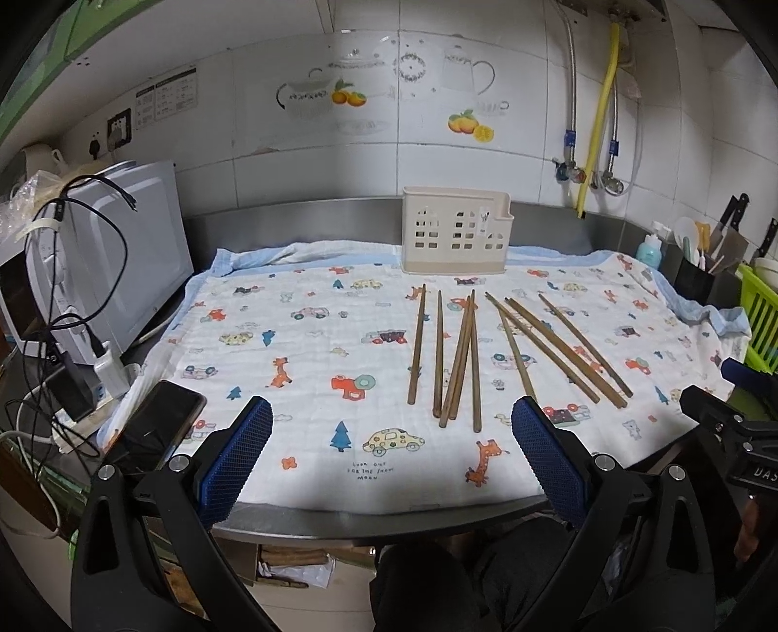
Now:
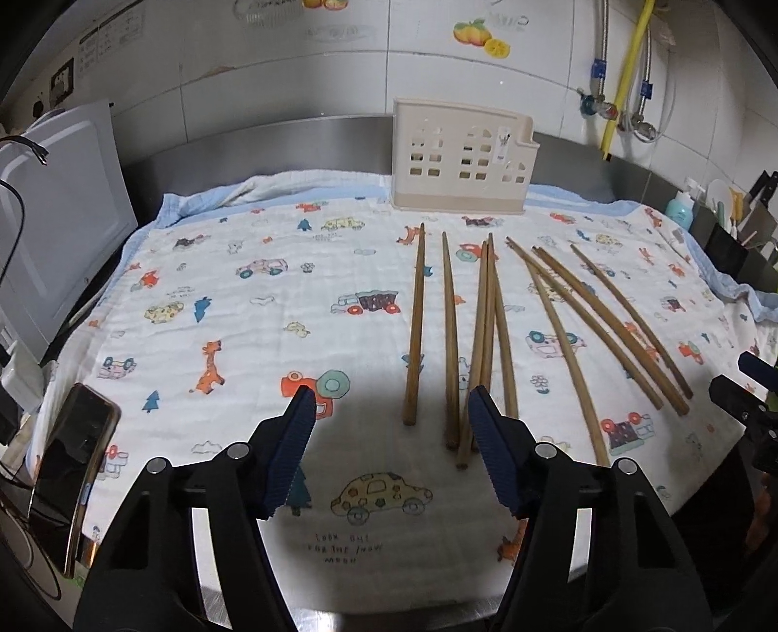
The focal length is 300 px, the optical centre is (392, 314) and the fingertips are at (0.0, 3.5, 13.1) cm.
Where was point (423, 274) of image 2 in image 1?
[423, 319]
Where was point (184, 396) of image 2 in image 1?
[262, 390]
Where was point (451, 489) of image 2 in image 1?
[436, 438]
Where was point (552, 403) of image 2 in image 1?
[505, 395]
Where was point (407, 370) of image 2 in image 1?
[410, 375]
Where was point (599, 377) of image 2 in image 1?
[545, 382]
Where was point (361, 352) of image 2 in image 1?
[382, 365]
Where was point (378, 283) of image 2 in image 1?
[392, 325]
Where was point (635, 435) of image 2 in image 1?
[572, 418]
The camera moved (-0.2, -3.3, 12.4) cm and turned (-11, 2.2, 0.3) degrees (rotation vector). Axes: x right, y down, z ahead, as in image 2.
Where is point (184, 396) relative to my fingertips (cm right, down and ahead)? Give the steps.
Match in image 1: (262, 390)
Lens distortion: too large to triangulate
Depth ~ 16.6 cm
Right of the camera ~ -14.4 cm
Down from the camera ~ 5.7 cm
Offset = (right, down, depth) - fingertips = (-14.4, 5.7, 16.6) - (0.0, 3.5, 13.1) = (-14.4, 2.2, 3.5) cm
Between the fingers? no
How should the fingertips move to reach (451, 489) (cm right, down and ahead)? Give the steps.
Match in image 1: (436, 438)
Lens distortion: too large to triangulate
Depth ~ 13.7 cm
Right of the camera ~ 3.1 cm
Down from the camera ~ 9.2 cm
Offset = (right, down, depth) - fingertips = (3.1, 9.2, 13.7) - (0.0, 3.5, 13.1) = (3.1, 5.7, 0.6) cm
Between the fingers? no
